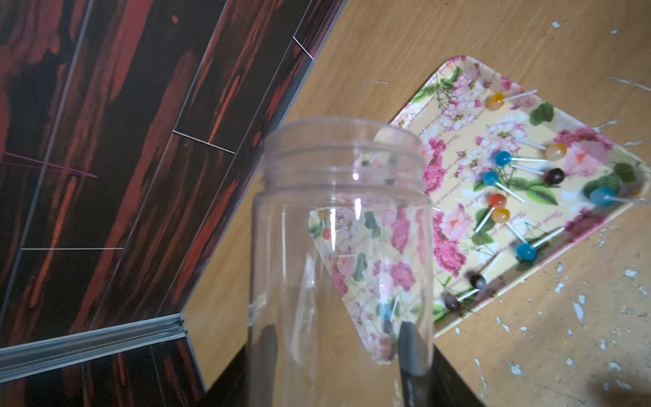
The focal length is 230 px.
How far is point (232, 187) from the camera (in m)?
0.47
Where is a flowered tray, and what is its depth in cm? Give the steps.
Location: (464, 132)
Edges: (405, 107), (521, 279)
Apparent size = sqrt((521 - 405)^2 + (279 - 107)^2) = 207 px
Real size ≈ 21.7 cm
Depth = focal length * real size / apparent size = 230 * 21.7 / 207 = 24.1 cm
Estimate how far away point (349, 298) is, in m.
0.06
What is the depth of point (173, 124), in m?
0.34
